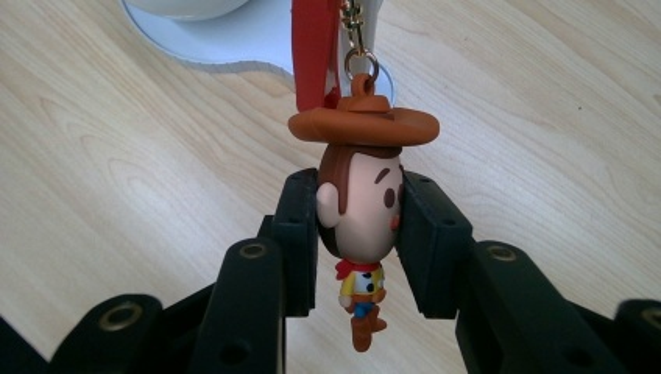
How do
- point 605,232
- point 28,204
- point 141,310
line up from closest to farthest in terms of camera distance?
1. point 141,310
2. point 605,232
3. point 28,204

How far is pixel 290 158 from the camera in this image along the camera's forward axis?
0.817 ft

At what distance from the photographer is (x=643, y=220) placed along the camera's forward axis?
232 millimetres

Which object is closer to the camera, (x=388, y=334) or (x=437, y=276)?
(x=437, y=276)

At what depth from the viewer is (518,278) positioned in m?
0.065

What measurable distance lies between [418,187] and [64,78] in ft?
0.983

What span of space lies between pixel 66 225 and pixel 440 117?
29.0 cm

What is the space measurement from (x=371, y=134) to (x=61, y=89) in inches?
11.37

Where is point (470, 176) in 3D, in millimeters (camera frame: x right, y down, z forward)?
(100, -7, 241)

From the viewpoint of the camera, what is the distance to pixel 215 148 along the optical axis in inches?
9.93

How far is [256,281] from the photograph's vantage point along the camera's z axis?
64 mm

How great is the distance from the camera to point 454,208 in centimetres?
8.4

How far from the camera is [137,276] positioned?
9.73 inches

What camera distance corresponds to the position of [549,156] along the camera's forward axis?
0.239 metres

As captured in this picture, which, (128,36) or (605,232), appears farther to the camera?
(128,36)

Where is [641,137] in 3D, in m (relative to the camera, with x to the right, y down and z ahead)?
(0.219, -0.034, 0.237)

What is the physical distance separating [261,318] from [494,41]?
26.8 centimetres

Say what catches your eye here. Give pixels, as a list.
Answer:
- red strap (315, 47)
